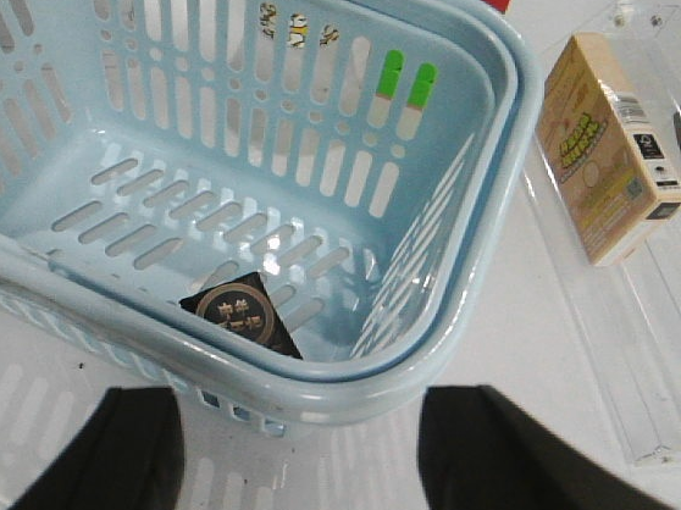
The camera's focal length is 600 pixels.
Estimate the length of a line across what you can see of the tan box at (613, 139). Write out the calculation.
True size ≈ 8.2 cm
Endpoints: (552, 170), (648, 122)
Size in the image = sqrt((648 - 552)^2 + (170 - 122)^2) = 107 px
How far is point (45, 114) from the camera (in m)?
0.416
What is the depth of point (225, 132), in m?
0.422
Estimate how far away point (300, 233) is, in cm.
43.6
